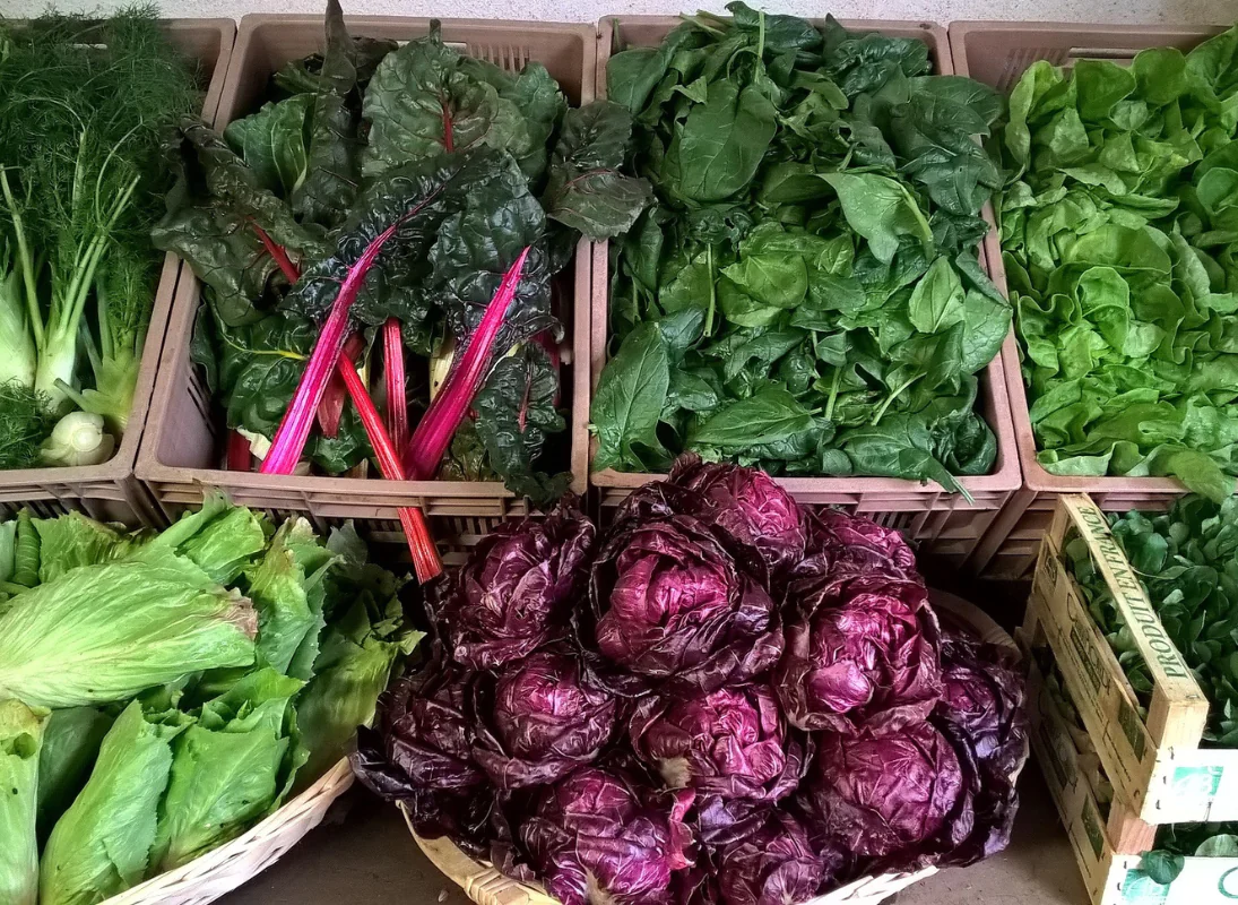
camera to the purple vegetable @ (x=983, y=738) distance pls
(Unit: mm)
~874 millimetres
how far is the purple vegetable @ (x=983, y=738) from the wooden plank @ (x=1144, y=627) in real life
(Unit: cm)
~16 centimetres
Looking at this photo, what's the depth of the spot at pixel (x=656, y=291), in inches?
~45 inches
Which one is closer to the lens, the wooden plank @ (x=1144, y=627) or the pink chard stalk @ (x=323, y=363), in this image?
the wooden plank
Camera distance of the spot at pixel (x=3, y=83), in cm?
~114 centimetres
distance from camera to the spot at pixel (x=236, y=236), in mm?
~1112 millimetres
